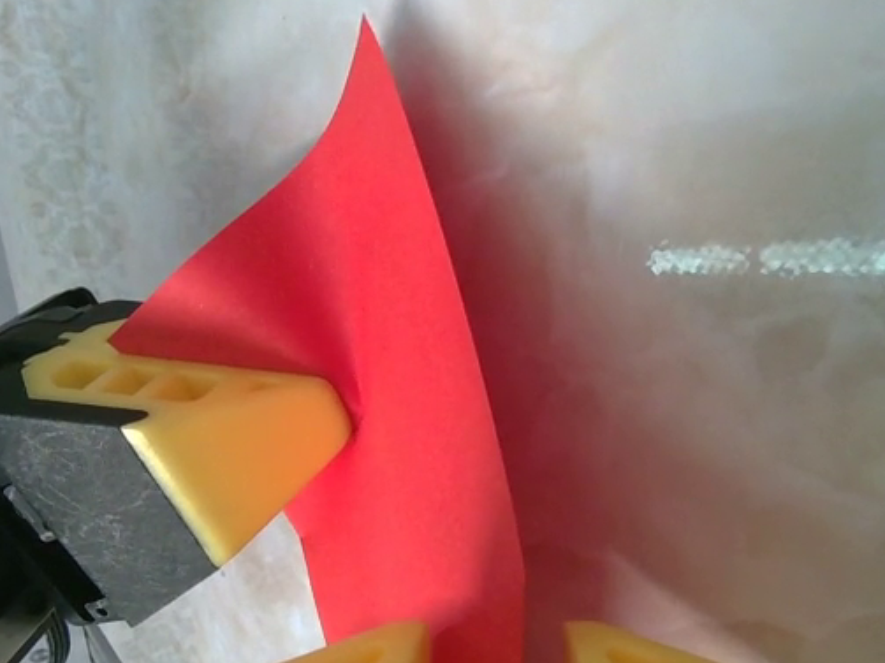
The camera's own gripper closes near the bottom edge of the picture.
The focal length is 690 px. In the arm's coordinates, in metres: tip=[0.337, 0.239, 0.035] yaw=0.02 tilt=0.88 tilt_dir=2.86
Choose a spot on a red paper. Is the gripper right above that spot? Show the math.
Red paper: at (329, 284)
Where the gripper would land: (509, 647)
Gap right in the image ≈ -0.052 m
Gap up in the image ≈ 0.047 m
Image right, in the arm's axes = (cos(yaw), sin(yaw)) = (cos(0.02), sin(0.02)) = (1.000, 0.020)
Image up, in the arm's axes = (-sin(yaw), cos(yaw)) = (-0.020, 1.000)
Move = gap right * image right + gap up * image up = -0.052 * (1.000, 0.020) + 0.047 * (-0.020, 1.000) = (-0.053, 0.046) m
New position = tip + move = (0.337, 0.239) + (-0.053, 0.046) = (0.284, 0.285) m
Length of the move = sqrt((-0.053)^2 + 0.046^2) = 0.070 m
Lined up (within 0.02 m)? 0.070 >= 0.02, so no
